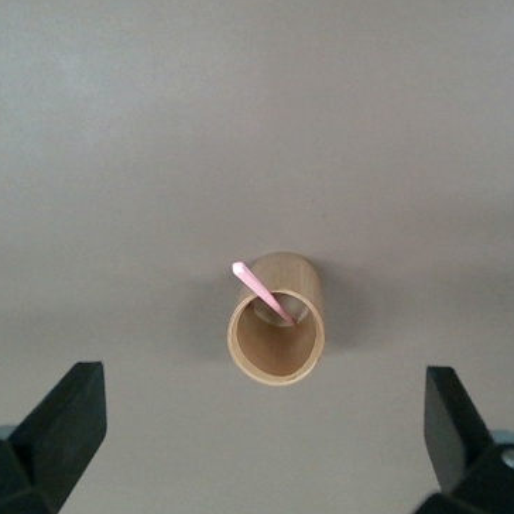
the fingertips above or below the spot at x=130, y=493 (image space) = above
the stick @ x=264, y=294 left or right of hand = left
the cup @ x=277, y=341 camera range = 0.524 m
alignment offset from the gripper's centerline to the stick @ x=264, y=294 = 0.019 m to the left / 0.061 m down
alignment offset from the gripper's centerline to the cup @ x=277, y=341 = 0.013 m to the left / 0.137 m down
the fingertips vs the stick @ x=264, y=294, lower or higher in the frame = lower
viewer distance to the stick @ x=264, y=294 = 0.427 m
